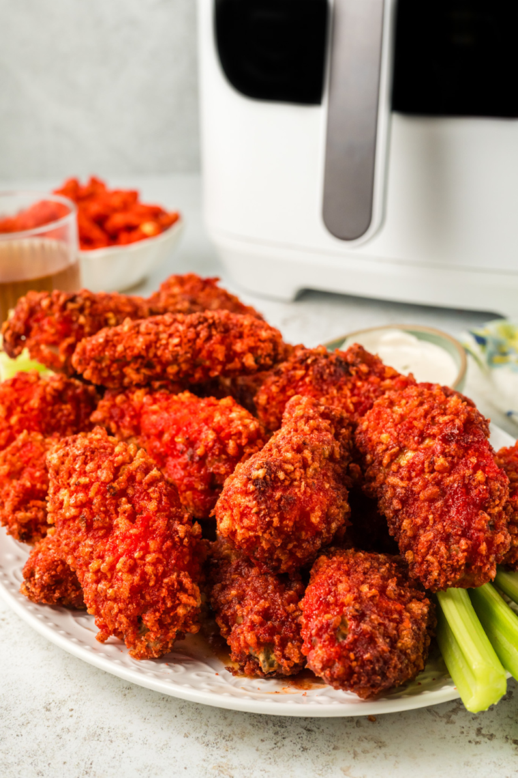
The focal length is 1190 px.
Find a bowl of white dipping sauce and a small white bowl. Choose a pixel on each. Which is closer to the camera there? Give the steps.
Bowl of white dipping sauce: at (412, 352), depth ≈ 67.1 cm
Small white bowl: at (127, 261), depth ≈ 84.6 cm
Depths: 67.1 < 84.6
Closer to the camera: bowl of white dipping sauce
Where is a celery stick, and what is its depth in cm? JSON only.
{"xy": [469, 651], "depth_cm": 44.3}
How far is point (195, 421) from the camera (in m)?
0.515
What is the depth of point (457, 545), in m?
0.451
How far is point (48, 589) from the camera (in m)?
0.480
